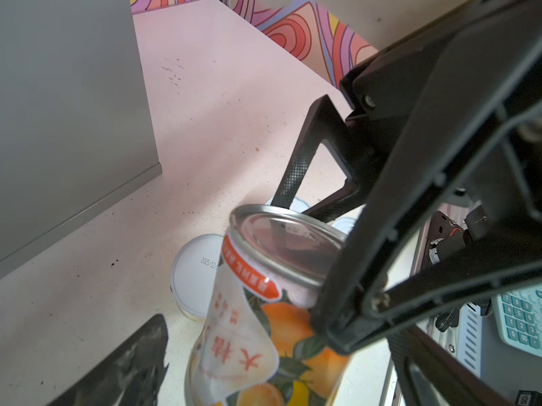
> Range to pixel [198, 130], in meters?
About 0.381 m.
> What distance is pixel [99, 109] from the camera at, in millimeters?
The depth is 197 mm.
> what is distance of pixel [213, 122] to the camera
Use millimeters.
398 mm.
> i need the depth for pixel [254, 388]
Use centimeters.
8.2 cm.
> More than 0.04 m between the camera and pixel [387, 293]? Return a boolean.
true
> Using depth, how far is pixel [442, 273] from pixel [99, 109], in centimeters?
Around 25.4 cm, point to point.
